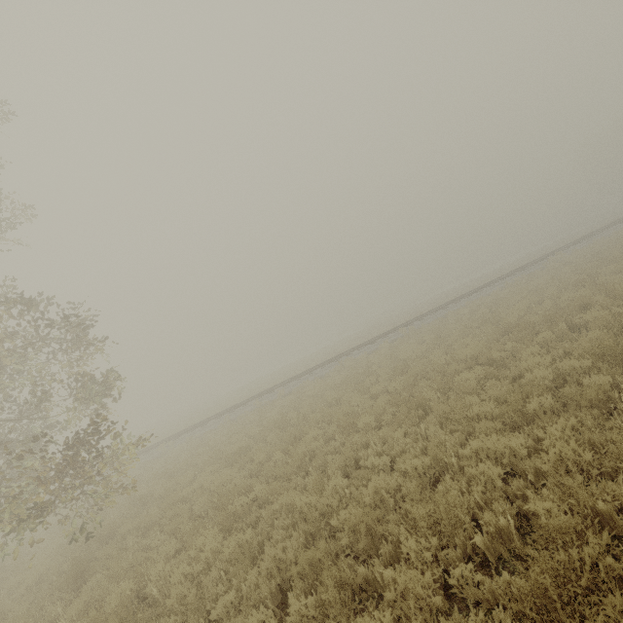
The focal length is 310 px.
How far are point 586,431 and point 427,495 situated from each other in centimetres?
253

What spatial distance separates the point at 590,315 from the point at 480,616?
354 inches

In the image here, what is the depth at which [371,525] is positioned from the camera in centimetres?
457

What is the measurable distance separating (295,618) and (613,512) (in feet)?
12.7

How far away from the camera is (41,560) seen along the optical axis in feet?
32.1

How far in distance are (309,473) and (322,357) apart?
88.4ft

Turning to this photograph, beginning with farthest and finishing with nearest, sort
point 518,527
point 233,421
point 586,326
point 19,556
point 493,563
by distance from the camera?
point 233,421 → point 19,556 → point 586,326 → point 518,527 → point 493,563

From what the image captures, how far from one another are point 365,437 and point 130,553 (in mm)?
6593

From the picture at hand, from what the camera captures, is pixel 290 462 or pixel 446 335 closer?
pixel 290 462

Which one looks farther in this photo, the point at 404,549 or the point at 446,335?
the point at 446,335

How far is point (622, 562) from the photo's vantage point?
3.15m

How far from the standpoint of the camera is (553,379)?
6895mm

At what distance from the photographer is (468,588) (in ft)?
11.2

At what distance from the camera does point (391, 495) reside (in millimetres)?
5695

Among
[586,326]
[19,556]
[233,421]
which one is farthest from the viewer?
[233,421]

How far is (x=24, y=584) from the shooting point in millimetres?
8492

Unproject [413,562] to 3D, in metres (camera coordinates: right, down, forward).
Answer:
(1.28, 3.15, 3.91)

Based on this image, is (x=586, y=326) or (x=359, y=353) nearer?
(x=586, y=326)

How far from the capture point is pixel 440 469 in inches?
221

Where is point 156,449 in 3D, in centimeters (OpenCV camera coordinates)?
(-1106, 981, 2219)

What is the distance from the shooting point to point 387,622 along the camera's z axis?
313 centimetres

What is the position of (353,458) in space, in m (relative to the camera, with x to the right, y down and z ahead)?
(1.04, 3.61, 7.63)

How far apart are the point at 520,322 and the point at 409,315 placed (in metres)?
25.1
